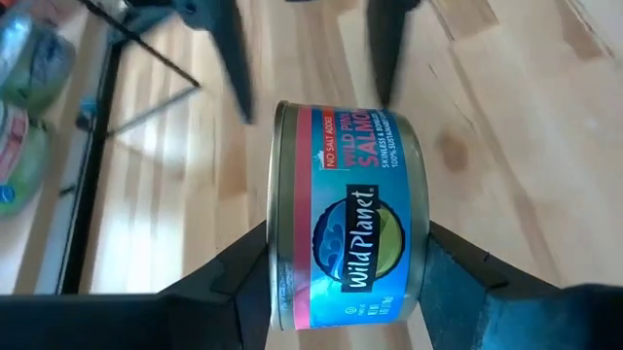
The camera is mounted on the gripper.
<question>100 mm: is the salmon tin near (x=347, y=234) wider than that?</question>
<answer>nope</answer>
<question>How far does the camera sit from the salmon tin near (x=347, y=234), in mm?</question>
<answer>83</answer>
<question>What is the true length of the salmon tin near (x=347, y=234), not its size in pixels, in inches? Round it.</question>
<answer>3</answer>
